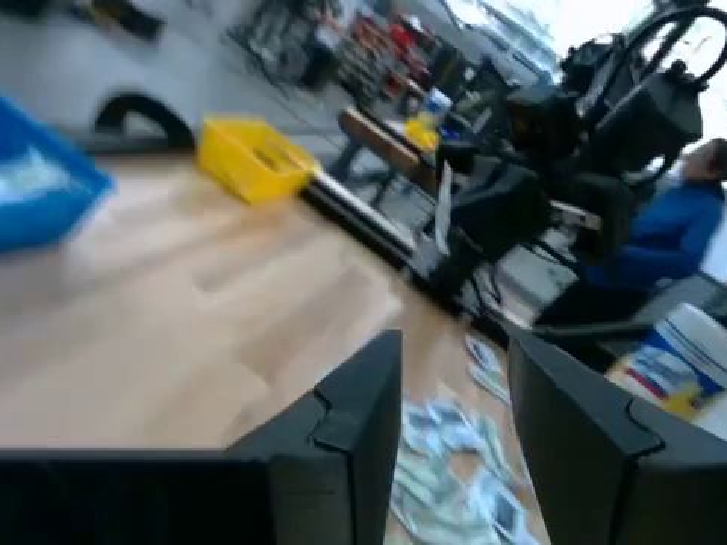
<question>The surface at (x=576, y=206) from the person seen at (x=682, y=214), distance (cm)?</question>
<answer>Approximately 192.5 cm</answer>
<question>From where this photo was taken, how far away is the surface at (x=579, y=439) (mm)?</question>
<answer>Approximately 69 mm</answer>
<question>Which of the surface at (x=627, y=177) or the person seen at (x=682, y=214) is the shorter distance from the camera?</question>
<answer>The surface at (x=627, y=177)</answer>
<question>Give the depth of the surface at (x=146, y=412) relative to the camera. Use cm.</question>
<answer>Approximately 30.8 cm</answer>
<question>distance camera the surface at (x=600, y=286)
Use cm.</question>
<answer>Approximately 201.5 cm</answer>
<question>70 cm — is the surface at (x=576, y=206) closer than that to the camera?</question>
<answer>Yep</answer>
